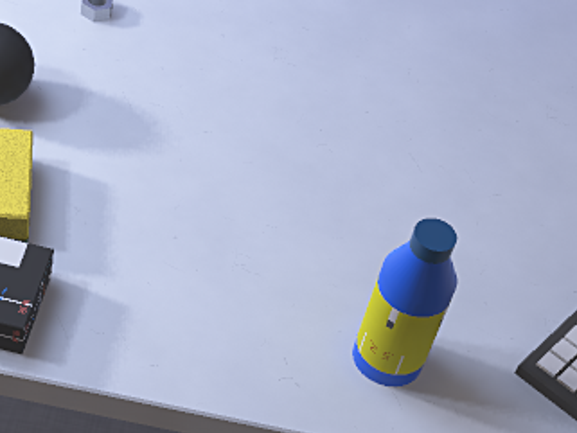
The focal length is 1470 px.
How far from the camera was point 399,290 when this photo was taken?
101.0 cm

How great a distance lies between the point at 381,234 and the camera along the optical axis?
1.183 m

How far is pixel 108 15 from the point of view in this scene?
1293 millimetres

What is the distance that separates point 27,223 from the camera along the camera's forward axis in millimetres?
1089

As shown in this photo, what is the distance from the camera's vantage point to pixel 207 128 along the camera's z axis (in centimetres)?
122.8
